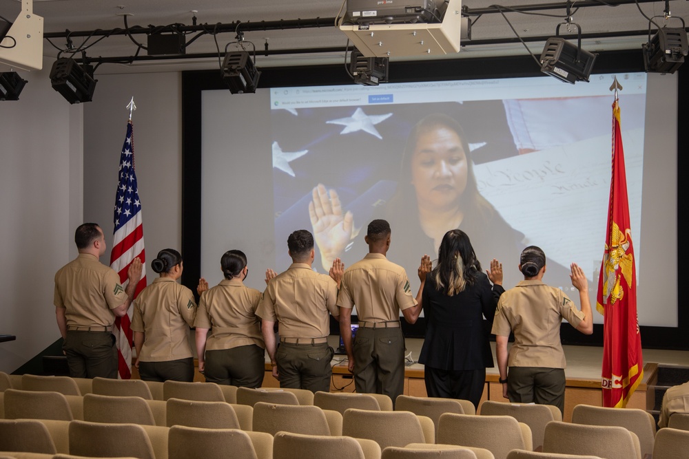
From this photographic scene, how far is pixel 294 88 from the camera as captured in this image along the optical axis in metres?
8.93

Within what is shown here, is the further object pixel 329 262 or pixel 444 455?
pixel 329 262

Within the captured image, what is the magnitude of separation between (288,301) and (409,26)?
2.31 meters

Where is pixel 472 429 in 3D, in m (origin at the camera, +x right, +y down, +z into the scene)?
(0.60, 0.93, 3.45)

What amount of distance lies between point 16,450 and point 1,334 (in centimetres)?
506

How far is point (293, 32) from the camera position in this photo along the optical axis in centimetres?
786

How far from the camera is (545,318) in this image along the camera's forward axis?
15.9 feet

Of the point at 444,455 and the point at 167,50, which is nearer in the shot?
the point at 444,455

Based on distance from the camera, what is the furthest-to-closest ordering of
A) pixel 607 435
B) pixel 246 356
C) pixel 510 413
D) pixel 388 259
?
1. pixel 388 259
2. pixel 246 356
3. pixel 510 413
4. pixel 607 435

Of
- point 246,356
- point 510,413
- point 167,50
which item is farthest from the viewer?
point 167,50

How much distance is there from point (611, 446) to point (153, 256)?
7.19 metres

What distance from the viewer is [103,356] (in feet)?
19.4

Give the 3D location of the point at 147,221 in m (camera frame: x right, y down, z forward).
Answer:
(-2.52, -0.10, 9.45)

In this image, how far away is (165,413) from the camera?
13.2 feet

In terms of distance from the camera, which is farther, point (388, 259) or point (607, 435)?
point (388, 259)

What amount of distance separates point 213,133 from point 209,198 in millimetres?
816

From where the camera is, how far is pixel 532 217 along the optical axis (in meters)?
8.14

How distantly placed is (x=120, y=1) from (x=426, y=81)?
343 centimetres

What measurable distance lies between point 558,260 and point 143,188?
5151mm

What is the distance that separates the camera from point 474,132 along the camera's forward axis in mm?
8359

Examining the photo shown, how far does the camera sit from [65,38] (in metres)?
8.06

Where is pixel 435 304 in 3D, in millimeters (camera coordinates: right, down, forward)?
(619, 513, 5070)

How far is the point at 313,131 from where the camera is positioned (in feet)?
29.0
